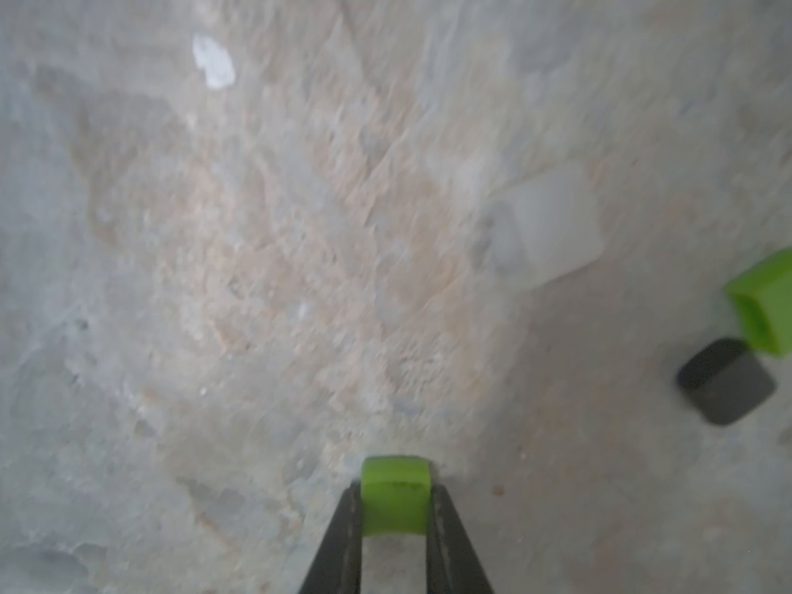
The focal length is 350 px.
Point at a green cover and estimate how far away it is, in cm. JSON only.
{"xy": [394, 492], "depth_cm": 8.6}
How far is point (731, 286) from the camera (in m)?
0.085
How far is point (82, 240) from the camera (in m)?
0.079
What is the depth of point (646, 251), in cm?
8.4
